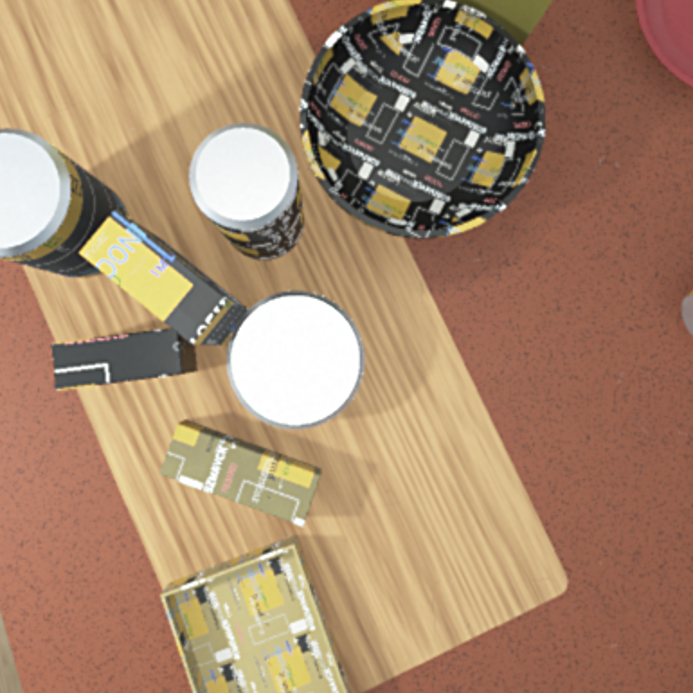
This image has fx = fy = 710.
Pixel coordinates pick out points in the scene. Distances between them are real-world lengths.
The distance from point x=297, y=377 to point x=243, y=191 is 5.4 in.
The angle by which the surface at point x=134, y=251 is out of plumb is 90°.
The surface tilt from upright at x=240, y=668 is 90°.
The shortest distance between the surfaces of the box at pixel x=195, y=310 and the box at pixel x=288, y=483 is 2.1 in.
